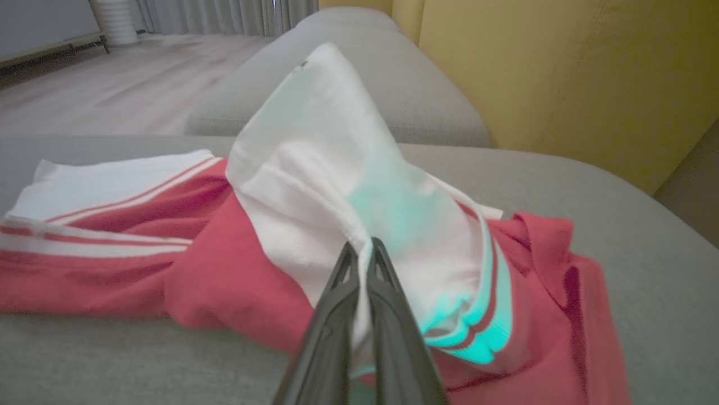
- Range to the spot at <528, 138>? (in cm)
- 45.9 centimeters.
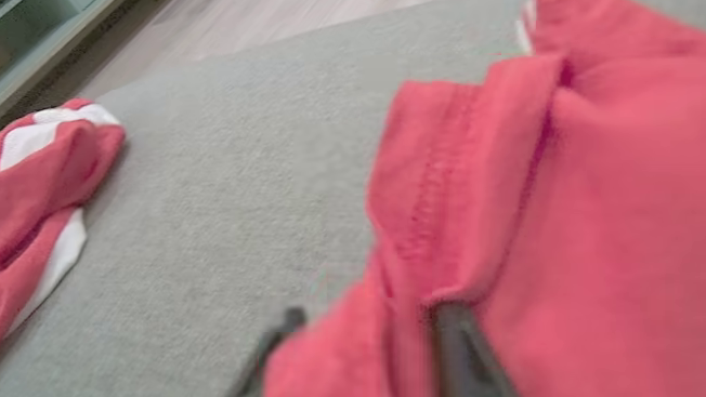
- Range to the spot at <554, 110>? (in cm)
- 12.2 centimeters.
